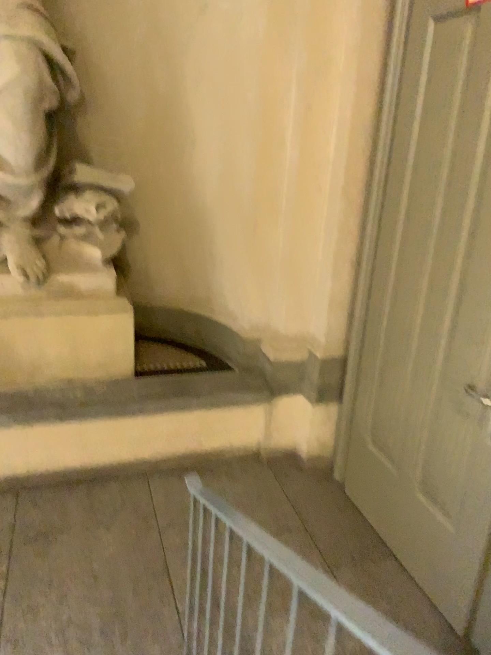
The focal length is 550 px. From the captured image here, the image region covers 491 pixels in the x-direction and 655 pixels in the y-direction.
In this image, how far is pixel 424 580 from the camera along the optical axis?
8.06ft

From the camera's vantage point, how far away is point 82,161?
3.72 metres

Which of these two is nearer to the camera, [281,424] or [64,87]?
[64,87]

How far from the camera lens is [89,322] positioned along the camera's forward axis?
3.09m

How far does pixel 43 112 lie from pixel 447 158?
1.95 metres

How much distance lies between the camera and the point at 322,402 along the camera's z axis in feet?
10.9

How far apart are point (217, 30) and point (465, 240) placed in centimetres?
210

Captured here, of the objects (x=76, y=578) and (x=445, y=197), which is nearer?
(x=445, y=197)

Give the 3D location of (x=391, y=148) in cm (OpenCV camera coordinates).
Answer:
(68, -84, 258)

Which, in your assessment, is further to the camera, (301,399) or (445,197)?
(301,399)

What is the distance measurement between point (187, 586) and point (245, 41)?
283 cm

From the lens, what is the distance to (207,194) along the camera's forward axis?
357 cm

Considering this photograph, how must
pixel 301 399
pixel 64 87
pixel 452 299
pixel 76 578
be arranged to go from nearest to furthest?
pixel 452 299 → pixel 76 578 → pixel 64 87 → pixel 301 399

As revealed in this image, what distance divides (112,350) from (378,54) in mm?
2149

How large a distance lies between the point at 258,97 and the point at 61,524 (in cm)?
253

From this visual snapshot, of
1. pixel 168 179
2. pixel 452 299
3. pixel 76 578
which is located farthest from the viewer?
pixel 168 179

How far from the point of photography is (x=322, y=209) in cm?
304

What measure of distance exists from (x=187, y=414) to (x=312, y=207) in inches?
54.9

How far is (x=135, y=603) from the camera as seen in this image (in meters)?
2.33

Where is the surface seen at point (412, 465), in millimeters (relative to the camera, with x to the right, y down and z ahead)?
(759, 643, 2506)

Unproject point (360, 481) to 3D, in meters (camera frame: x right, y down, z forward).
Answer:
(0.63, 0.85, 3.00)

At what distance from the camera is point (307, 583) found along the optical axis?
71 centimetres

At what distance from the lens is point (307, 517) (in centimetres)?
295
